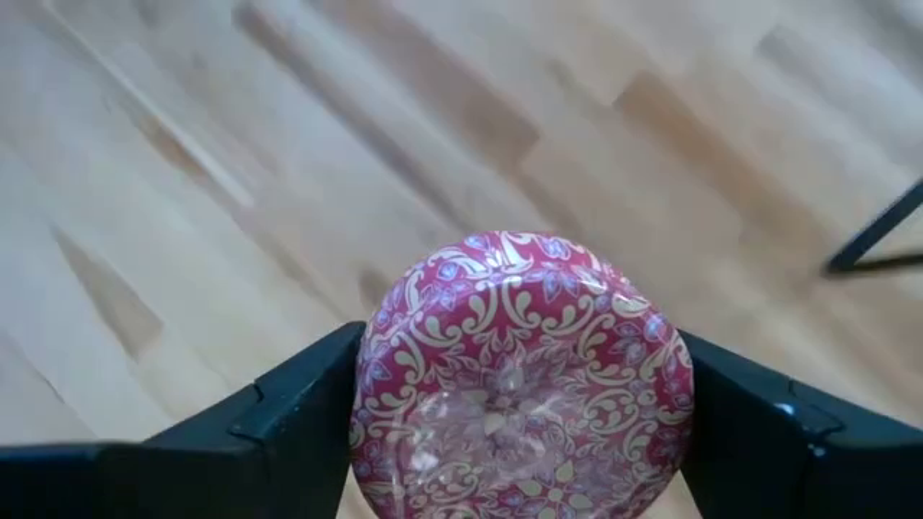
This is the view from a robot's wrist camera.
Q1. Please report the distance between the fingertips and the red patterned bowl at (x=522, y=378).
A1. 2.4 cm

